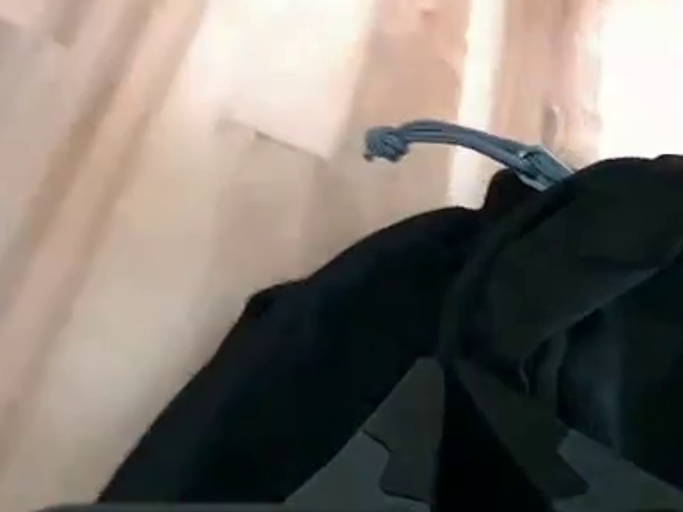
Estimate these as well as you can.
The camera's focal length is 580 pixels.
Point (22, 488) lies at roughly 5.5in from the camera.
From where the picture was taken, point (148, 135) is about 6.9in away.
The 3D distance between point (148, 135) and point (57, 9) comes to 1.7in.
